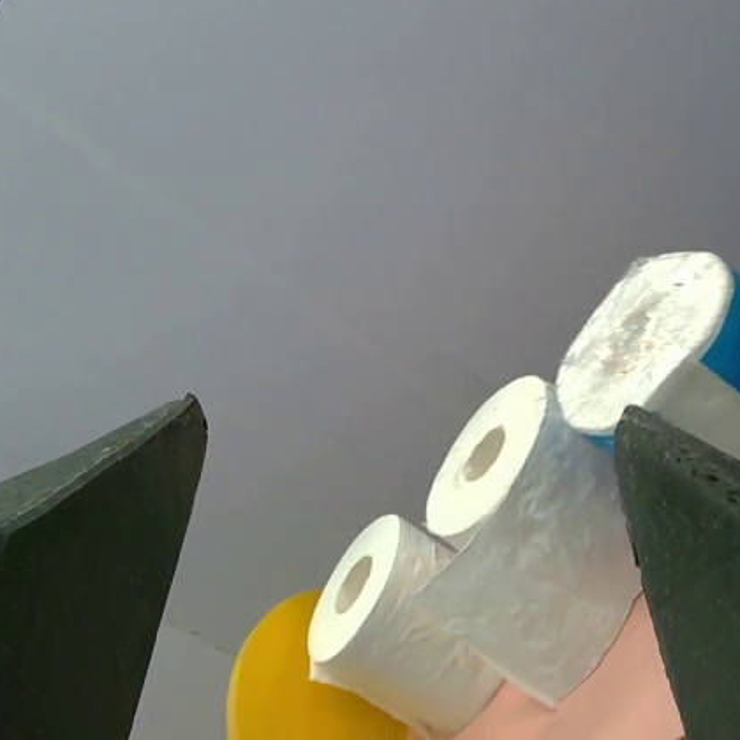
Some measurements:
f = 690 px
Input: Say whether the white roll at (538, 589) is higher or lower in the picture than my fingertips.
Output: Lower.
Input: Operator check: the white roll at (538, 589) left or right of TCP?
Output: Right.
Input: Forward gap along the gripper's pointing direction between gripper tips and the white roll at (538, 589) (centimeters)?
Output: 4.4 centimeters.
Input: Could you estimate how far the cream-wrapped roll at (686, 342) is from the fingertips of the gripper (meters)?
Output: 0.161 meters.
